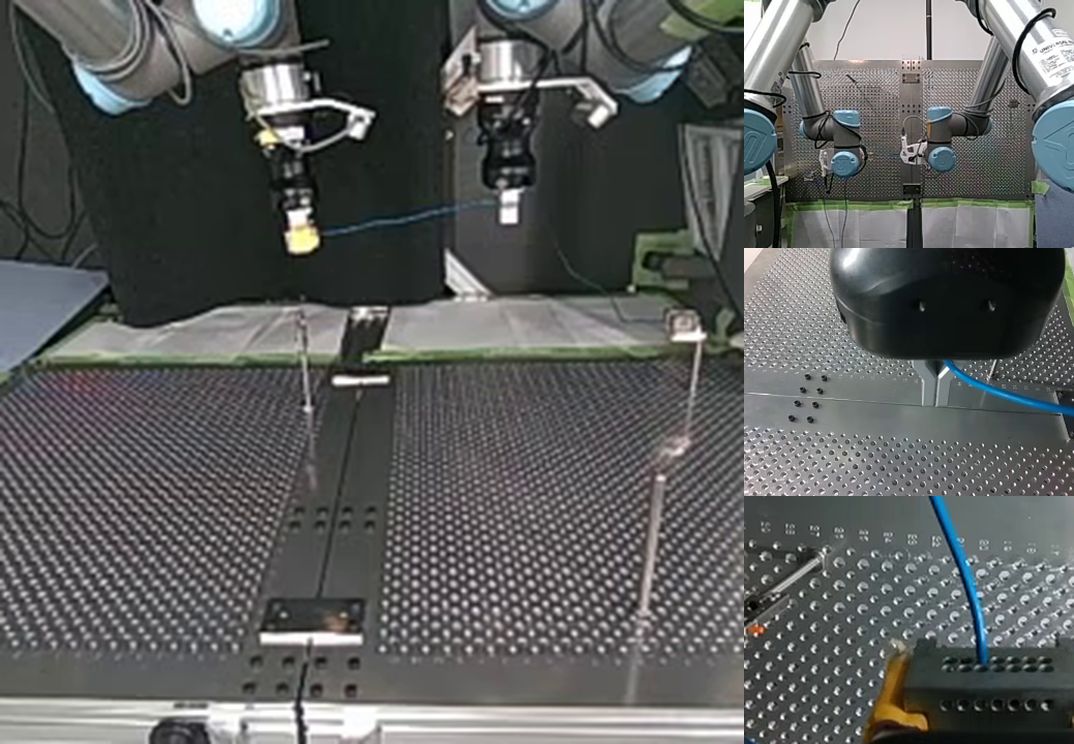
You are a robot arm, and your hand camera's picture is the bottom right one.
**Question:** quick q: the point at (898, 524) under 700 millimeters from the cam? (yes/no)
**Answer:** Yes.

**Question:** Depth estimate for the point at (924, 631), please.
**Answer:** 466 millimeters.

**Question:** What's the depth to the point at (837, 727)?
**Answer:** 512 millimeters or so.

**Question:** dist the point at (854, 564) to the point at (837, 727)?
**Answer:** 159 millimeters

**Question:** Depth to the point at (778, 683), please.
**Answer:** The depth is 502 millimeters.

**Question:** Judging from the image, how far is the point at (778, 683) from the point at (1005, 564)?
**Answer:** Looks like 232 millimeters.

